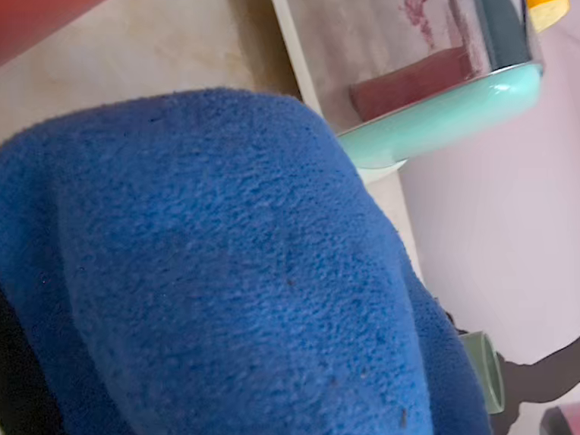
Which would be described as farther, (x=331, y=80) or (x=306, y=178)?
(x=331, y=80)

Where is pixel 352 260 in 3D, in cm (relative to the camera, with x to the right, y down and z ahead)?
(1.2, 0.8, 9.1)

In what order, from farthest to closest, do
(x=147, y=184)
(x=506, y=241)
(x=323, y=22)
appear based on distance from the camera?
(x=506, y=241) → (x=323, y=22) → (x=147, y=184)

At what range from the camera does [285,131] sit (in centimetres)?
10.1

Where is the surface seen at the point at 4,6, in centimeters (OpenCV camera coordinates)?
(-6.0, -4.1, 12.4)

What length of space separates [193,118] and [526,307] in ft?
2.144

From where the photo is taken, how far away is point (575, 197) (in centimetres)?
63.6

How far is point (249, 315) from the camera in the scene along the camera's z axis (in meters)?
0.078

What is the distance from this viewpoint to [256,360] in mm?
74

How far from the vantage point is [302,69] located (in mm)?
371

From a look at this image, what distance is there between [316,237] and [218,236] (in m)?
0.017

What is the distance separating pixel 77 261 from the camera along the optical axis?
0.084 metres

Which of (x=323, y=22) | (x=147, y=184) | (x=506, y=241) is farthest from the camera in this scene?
(x=506, y=241)

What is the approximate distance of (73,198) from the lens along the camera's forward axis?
0.088 metres

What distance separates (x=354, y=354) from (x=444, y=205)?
0.665 m

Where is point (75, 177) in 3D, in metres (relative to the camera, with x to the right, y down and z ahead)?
(-0.034, -0.005, 0.089)

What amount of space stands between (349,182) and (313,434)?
0.051m

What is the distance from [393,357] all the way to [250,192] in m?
0.036

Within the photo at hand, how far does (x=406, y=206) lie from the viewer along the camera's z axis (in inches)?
28.60

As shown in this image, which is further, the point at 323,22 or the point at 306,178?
the point at 323,22

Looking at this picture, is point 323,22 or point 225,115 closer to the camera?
point 225,115

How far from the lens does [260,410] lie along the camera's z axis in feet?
0.229

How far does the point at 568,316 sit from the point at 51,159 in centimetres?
67.6
